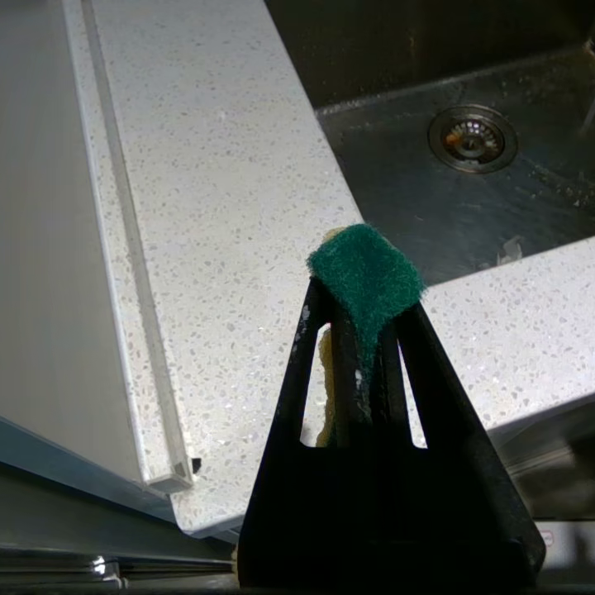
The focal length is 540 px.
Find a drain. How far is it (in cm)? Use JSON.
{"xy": [470, 130], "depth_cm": 72.3}
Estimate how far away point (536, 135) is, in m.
0.719
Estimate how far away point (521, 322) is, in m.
0.336
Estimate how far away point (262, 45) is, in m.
0.481
